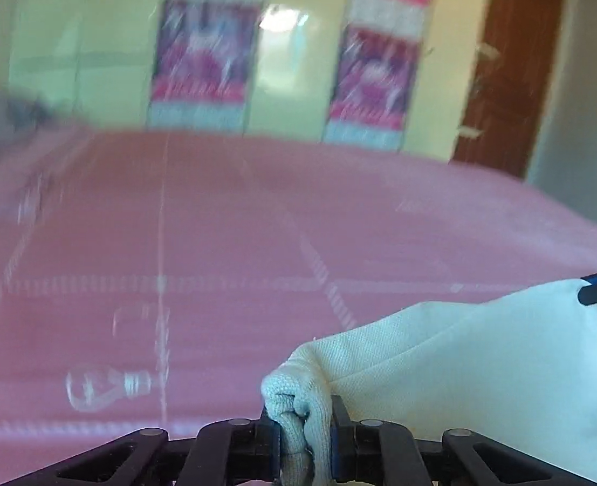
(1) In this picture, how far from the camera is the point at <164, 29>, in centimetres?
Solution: 140 centimetres.
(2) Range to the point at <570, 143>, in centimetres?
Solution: 258 centimetres.
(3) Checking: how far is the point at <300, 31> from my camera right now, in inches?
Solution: 62 inches.
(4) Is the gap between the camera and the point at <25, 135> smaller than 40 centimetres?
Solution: No.
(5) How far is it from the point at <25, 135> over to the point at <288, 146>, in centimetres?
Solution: 55 centimetres.
